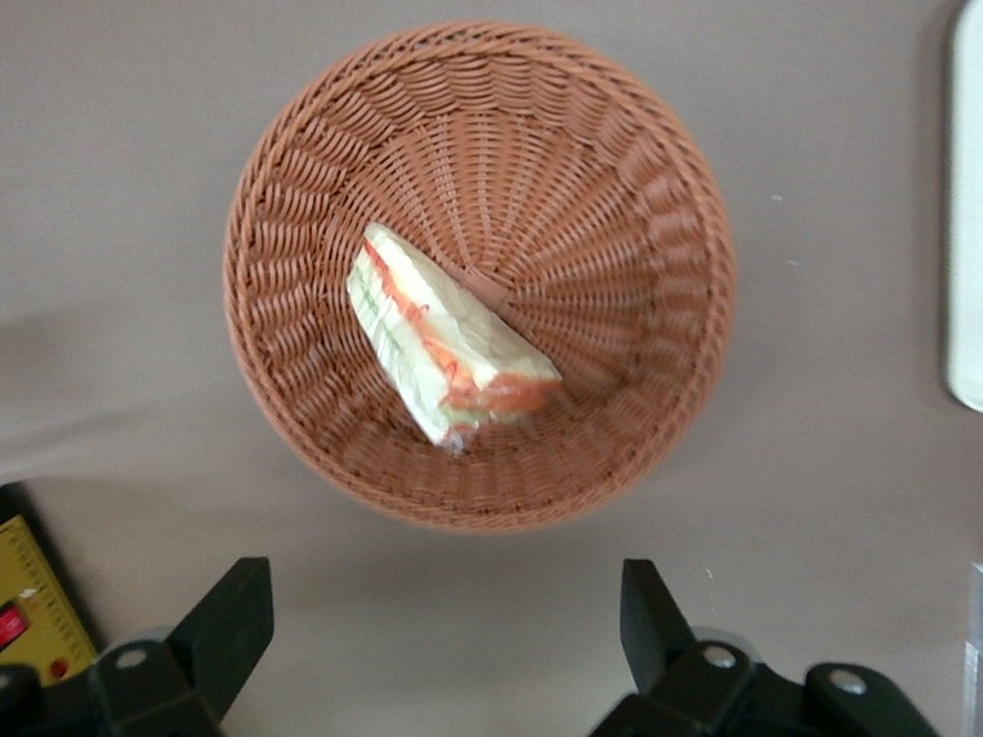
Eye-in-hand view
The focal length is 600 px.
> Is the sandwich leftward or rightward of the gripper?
left
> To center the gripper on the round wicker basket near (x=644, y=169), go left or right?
right
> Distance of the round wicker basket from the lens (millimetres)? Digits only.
338
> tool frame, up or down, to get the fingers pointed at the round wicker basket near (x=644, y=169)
up
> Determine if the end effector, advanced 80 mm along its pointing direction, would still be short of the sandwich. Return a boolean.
True
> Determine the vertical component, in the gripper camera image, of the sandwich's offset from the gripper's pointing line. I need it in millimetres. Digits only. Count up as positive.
46
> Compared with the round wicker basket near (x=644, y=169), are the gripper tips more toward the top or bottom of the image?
Bottom
